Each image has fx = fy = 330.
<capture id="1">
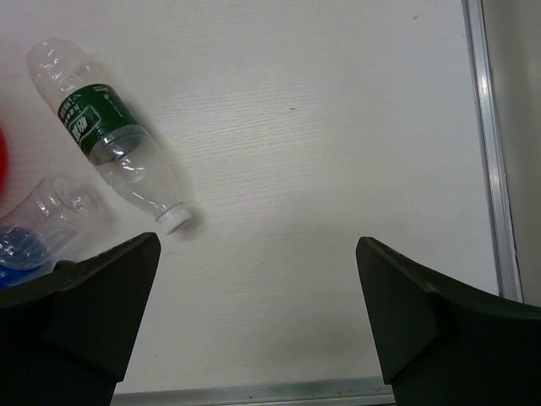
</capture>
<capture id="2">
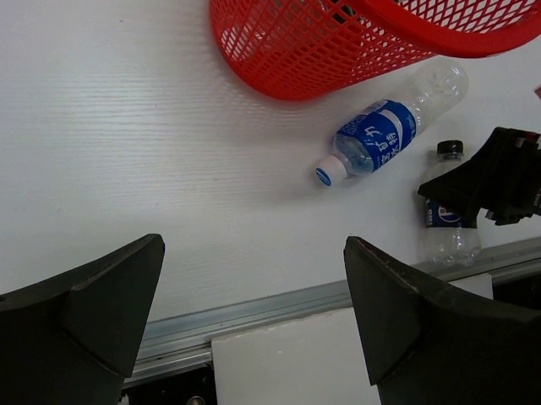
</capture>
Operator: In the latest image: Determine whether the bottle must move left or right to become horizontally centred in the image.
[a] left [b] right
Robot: a
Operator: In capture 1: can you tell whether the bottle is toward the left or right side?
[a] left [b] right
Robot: a
